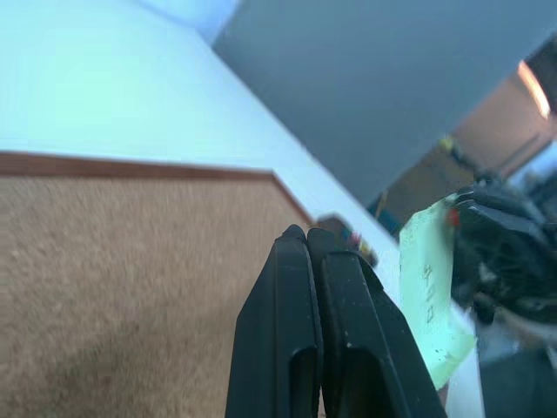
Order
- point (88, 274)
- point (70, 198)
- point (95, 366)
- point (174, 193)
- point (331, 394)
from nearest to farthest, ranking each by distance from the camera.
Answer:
1. point (331, 394)
2. point (95, 366)
3. point (88, 274)
4. point (70, 198)
5. point (174, 193)

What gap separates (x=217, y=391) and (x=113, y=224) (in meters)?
0.113

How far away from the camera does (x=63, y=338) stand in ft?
0.471

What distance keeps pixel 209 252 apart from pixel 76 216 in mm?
88

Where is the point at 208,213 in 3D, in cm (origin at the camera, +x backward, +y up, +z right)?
(-27.8, -0.1, -5.6)

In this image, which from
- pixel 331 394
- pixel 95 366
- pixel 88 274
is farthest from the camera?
pixel 88 274

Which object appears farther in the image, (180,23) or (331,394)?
(180,23)

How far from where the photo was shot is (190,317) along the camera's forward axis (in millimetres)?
194

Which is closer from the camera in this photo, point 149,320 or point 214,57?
point 149,320

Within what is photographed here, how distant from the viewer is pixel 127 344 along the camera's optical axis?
159 millimetres

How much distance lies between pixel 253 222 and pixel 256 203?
36 millimetres

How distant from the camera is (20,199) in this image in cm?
17.6

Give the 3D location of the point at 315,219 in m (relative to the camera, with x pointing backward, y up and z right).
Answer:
(-0.455, -0.010, 0.050)

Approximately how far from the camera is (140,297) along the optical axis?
182 mm

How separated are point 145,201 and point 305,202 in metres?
0.276

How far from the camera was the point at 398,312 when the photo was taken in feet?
0.223

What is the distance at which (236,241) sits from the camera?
0.905ft

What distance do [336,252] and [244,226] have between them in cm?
22.7

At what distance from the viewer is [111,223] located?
0.205 metres

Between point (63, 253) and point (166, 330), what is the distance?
0.065m

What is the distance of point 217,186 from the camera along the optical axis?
1.046 ft

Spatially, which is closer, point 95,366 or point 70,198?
point 95,366

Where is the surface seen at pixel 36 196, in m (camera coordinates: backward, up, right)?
(-0.184, 0.009, -0.131)
